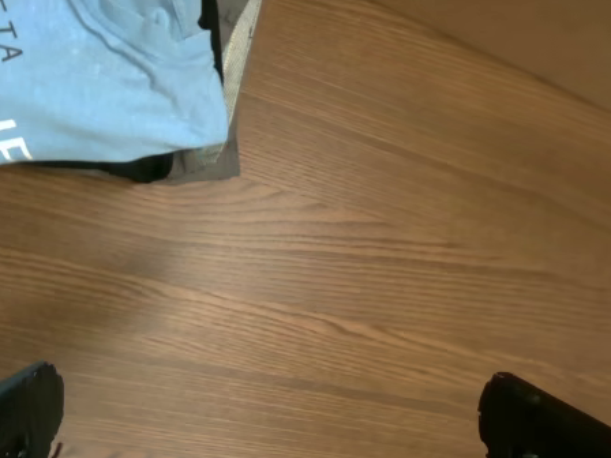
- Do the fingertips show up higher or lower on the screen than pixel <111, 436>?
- higher
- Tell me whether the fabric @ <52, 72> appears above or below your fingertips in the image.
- above
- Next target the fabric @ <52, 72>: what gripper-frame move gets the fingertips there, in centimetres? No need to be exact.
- left by 15 centimetres, up by 4 centimetres and forward by 25 centimetres
